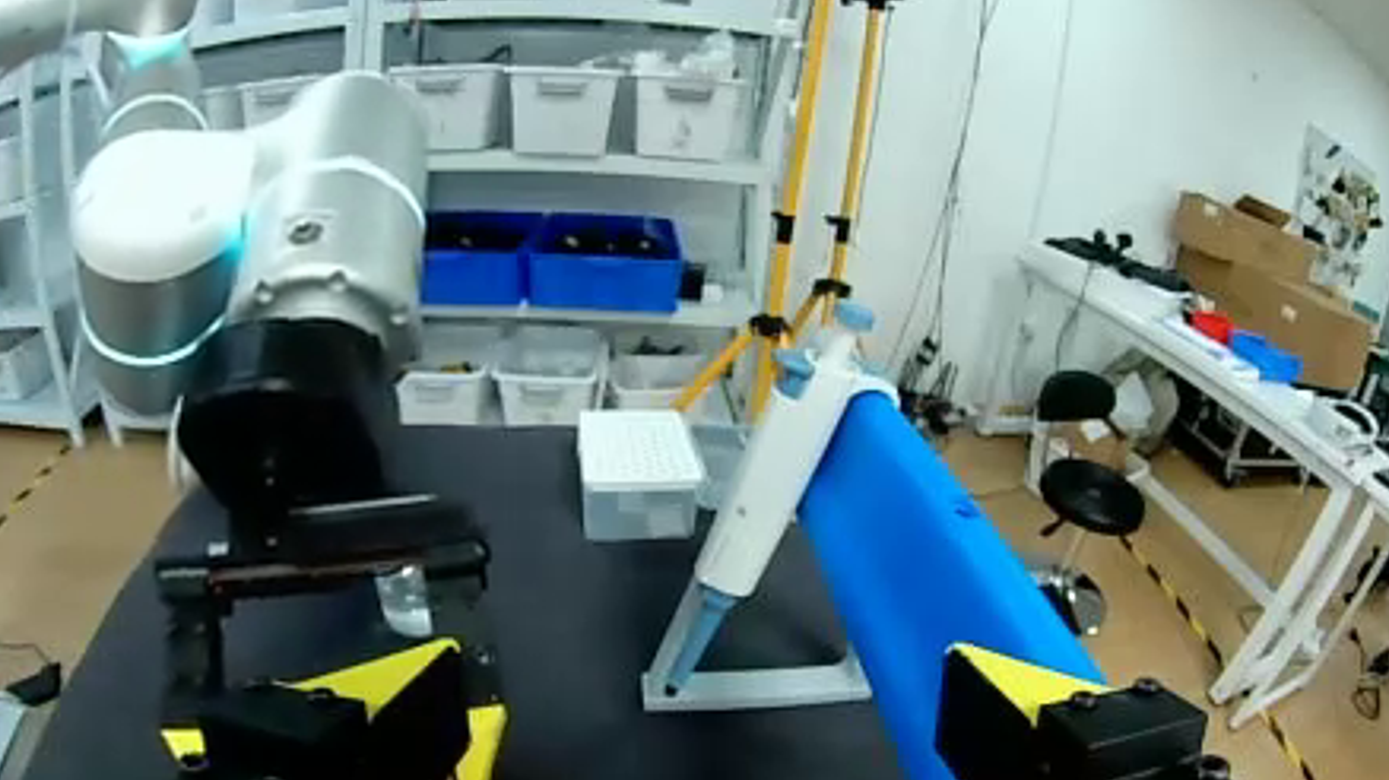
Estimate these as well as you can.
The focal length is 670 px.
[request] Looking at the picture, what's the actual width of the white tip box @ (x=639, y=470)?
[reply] 10.8 centimetres
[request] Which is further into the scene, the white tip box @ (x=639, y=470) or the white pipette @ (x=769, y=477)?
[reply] The white tip box
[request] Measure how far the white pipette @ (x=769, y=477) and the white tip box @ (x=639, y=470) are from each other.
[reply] 31.0 centimetres
